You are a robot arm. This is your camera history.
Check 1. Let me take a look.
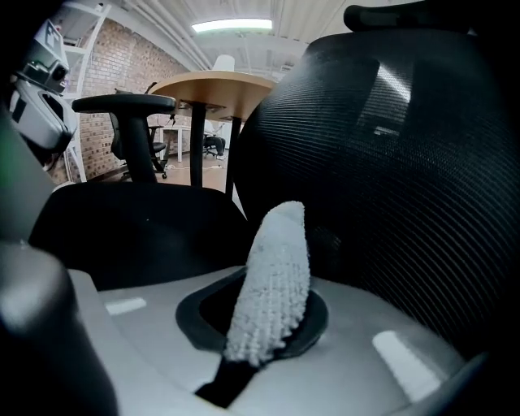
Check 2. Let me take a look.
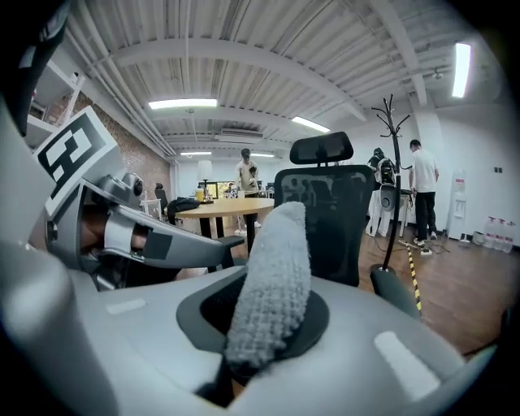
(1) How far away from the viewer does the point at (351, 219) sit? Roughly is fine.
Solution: 44 cm.
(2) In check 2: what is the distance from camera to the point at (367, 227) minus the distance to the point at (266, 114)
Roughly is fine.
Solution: -100 cm.
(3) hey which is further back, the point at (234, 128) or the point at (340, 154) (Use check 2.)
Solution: The point at (234, 128).
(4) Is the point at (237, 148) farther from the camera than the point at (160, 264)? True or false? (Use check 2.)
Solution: True.
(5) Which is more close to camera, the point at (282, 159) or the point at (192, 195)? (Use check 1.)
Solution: The point at (282, 159).
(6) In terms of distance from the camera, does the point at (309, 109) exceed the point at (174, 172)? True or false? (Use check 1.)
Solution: False.
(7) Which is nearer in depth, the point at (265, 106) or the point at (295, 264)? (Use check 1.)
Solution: The point at (295, 264).
